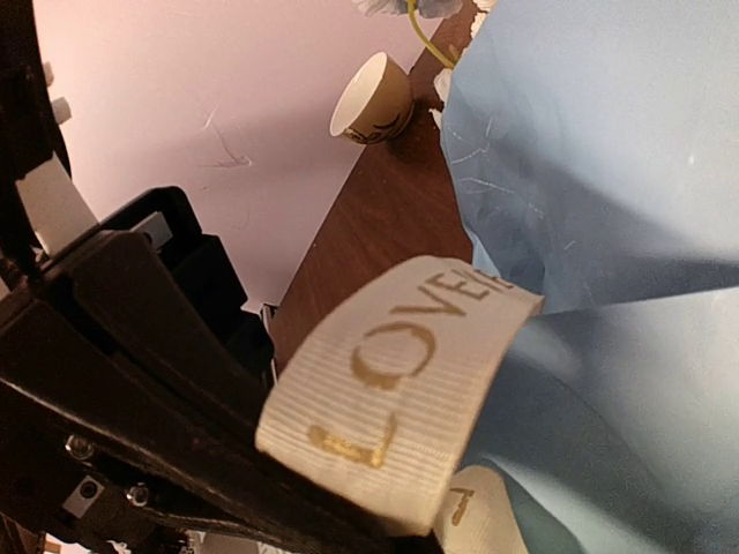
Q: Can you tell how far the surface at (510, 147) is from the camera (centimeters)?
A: 13.5 cm.
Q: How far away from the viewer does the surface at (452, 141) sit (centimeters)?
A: 18.7 cm.
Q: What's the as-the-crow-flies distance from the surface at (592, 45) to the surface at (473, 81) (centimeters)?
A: 6.4 cm.
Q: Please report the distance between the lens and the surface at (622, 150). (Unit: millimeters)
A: 76 mm.
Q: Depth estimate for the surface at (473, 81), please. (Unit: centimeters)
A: 13.4 cm.
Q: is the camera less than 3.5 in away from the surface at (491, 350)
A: Yes.
